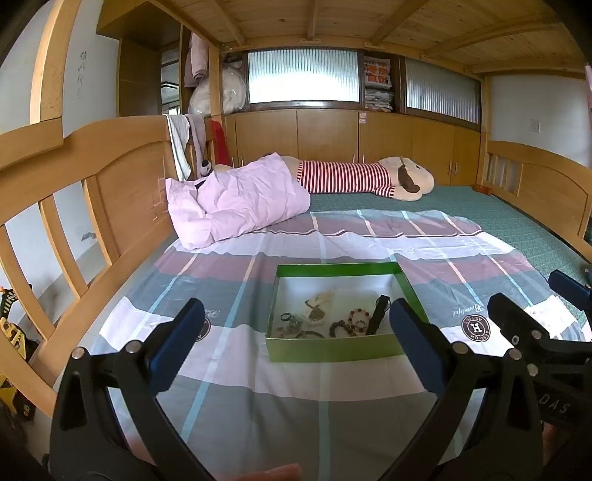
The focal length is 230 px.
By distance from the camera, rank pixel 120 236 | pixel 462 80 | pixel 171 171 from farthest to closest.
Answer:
1. pixel 462 80
2. pixel 171 171
3. pixel 120 236

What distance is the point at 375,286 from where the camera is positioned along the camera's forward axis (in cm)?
50.6

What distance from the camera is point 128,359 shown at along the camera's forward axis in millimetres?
56

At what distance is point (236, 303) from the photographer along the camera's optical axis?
48.7 cm

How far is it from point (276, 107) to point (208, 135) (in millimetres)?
486

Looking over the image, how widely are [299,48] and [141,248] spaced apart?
1415 millimetres

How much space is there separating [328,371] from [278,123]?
131.6 centimetres

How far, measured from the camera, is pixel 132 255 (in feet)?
1.742

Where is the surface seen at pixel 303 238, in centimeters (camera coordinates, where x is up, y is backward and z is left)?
(-1.2, -75.5, -2.6)

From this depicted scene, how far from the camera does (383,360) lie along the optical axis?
1.100 ft

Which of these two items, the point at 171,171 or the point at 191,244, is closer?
the point at 191,244

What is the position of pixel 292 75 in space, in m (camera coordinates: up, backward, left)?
(1.008, -1.186, 0.023)

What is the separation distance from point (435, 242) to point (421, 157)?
3.071ft

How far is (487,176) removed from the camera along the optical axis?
1.281 metres

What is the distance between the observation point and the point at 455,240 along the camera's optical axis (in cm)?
68.8

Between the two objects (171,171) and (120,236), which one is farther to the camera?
(171,171)

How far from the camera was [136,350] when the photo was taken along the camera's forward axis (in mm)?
61

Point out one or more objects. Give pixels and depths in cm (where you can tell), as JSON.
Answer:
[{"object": "wooden headboard", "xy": [125, 177], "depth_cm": 49.5}, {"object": "bedsheet", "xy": [241, 370], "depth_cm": 32.8}, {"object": "crumpled pink pillow", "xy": [236, 199], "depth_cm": 77.8}, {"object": "long plush toy", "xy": [370, 177], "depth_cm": 116.9}, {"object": "plaid sheet", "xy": [229, 388], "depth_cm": 29.6}, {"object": "green mattress", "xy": [518, 221]}]
